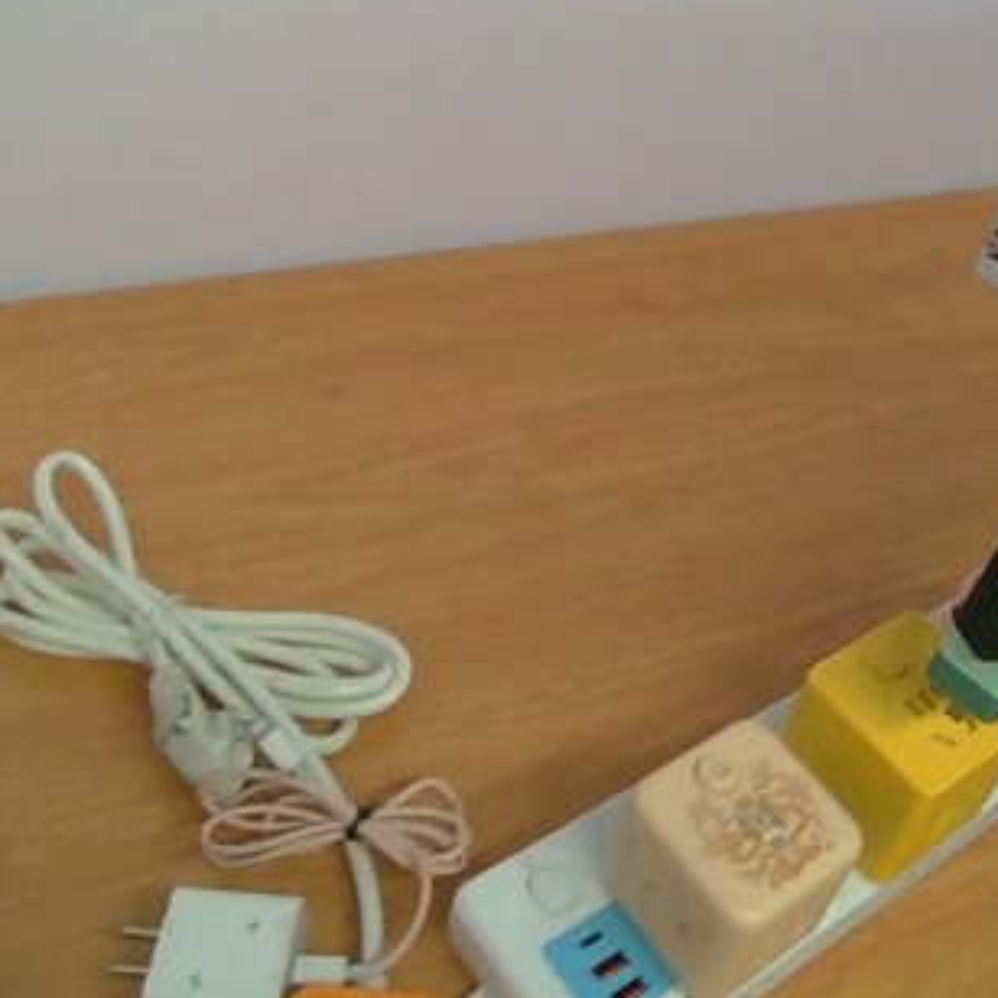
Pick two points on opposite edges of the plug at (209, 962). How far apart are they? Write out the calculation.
True span ≈ 4.6 cm
Edges: (149, 955), (294, 973)
Apparent span = √((294 - 149)² + (973 - 955)²) = 146 px
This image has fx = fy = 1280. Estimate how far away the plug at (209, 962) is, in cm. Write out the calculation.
Depth = focal length · true span / apparent span = 1280 · 4.6 / 146 = 40.3 cm
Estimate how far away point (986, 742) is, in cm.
42.2
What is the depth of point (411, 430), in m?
0.630
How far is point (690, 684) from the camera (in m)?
0.535
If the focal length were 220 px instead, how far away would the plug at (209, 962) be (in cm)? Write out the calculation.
Depth = focal length · true span / apparent span = 220 · 4.6 / 146 = 6.9 cm
